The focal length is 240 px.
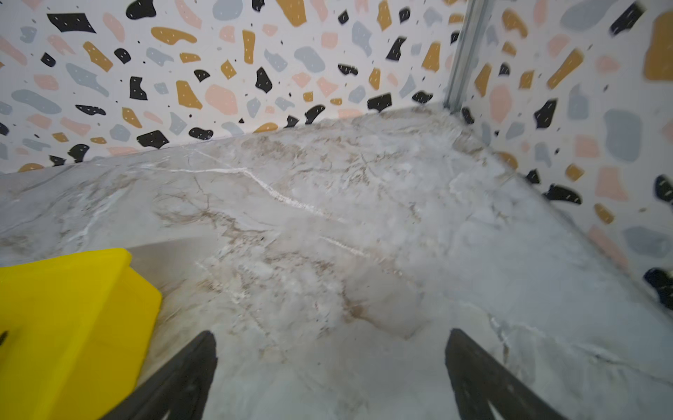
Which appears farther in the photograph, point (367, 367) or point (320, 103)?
point (320, 103)

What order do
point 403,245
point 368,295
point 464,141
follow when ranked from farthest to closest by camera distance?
point 464,141
point 403,245
point 368,295

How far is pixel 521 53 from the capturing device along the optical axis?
0.384 metres

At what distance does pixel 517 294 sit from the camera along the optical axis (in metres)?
0.240

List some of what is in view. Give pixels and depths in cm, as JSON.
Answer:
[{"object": "bin", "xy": [66, 320], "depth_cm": 20.7}]

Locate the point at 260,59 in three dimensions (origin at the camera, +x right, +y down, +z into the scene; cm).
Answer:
(-13.3, -26.1, 44.4)

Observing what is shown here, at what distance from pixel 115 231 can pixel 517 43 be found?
2.249 ft

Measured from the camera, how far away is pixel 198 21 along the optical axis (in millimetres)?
393

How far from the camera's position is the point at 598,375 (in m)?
0.193

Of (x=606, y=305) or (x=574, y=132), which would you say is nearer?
(x=606, y=305)

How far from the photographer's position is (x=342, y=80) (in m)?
0.492

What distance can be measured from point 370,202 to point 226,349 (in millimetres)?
235

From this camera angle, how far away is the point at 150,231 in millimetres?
337

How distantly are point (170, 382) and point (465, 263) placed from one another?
0.923 ft

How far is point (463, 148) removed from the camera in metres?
0.404

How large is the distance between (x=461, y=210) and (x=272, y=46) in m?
0.416

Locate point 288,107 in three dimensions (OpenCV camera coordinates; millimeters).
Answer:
(-93, -203, 508)

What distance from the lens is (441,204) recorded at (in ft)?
1.073
